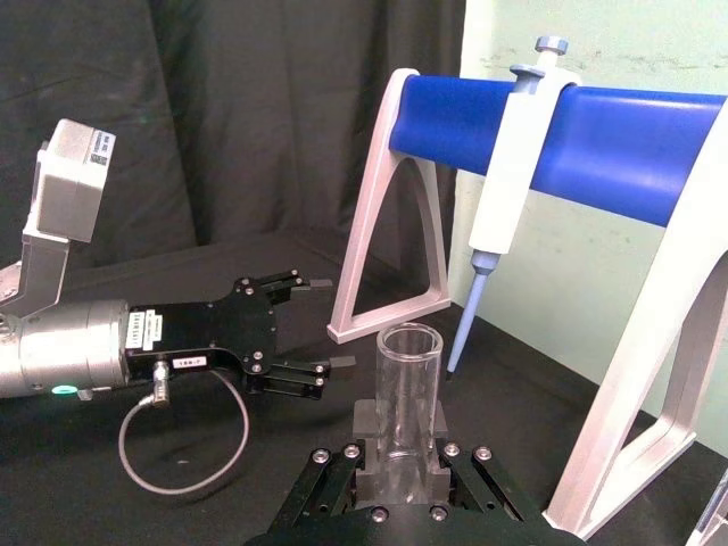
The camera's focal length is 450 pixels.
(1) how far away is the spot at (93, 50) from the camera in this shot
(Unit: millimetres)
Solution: 542 mm
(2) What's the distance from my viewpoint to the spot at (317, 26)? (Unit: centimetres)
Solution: 67.1 cm
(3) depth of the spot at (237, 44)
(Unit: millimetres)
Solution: 634 mm
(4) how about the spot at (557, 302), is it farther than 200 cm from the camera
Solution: no
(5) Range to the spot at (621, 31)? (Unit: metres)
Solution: 0.591 m
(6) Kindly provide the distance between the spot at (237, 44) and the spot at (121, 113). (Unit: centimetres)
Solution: 18.7 cm
